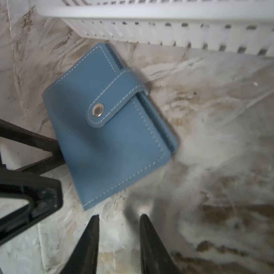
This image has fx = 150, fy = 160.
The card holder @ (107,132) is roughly 3.1in across.
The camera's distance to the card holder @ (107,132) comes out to 4.3in.
